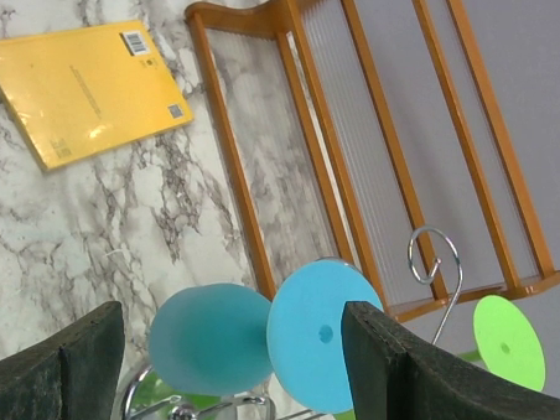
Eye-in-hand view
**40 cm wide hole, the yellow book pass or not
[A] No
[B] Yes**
[B]

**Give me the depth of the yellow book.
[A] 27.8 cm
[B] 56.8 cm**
[B]

